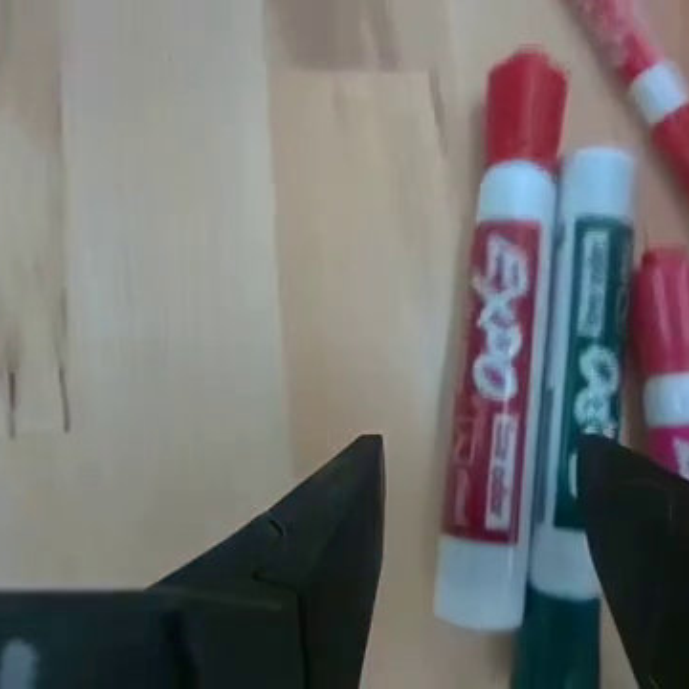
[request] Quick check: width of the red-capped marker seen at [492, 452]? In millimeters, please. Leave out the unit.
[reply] 16
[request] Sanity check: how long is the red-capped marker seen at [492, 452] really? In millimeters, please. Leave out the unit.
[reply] 119
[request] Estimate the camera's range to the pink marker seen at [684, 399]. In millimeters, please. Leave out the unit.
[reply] 130
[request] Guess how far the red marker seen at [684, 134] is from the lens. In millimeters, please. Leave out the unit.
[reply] 145
